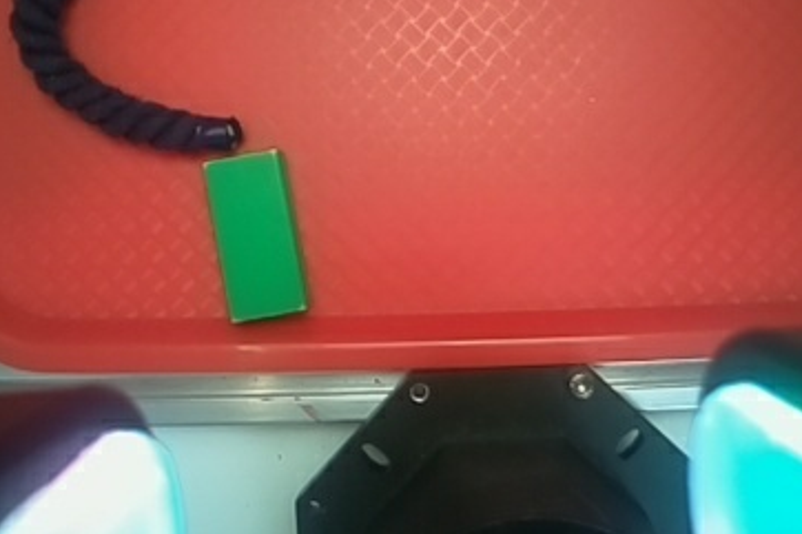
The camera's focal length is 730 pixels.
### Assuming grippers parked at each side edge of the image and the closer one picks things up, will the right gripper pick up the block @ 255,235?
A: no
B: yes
A: no

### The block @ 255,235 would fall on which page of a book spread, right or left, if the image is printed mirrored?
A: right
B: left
A: right

